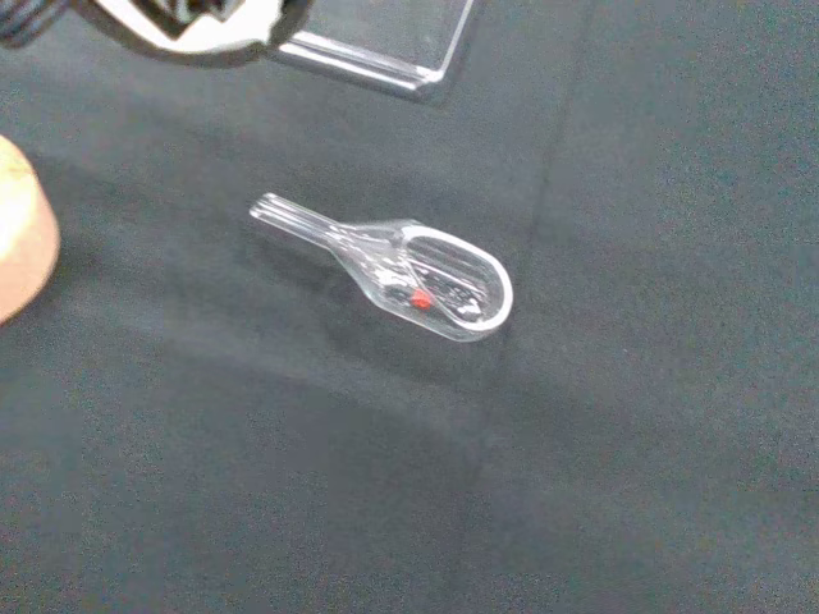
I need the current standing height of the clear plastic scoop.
1 in.

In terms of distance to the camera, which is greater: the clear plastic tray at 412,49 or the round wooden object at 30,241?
The clear plastic tray.

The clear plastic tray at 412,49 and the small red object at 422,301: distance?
6 in.

